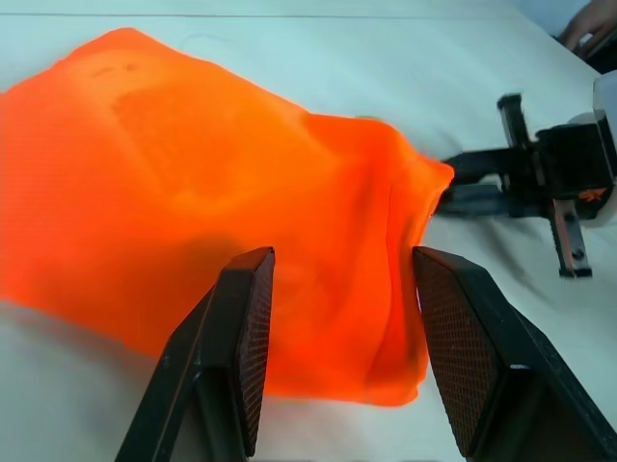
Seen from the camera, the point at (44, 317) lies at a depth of 11.9cm.
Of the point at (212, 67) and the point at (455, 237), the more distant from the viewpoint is the point at (455, 237).
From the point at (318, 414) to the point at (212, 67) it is 16.2cm.
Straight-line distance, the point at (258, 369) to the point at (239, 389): 1.4cm.
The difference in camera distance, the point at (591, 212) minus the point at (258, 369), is 13.4cm.
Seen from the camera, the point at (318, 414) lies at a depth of 12.8cm.
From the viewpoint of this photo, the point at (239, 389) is 6.3cm away.
